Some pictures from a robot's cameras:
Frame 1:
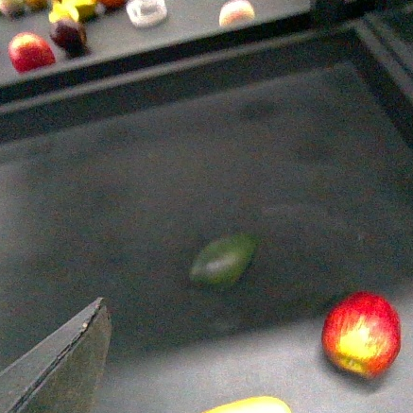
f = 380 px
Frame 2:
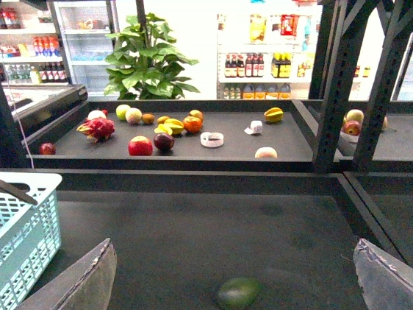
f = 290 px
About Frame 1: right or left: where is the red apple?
right
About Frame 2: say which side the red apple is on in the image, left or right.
left
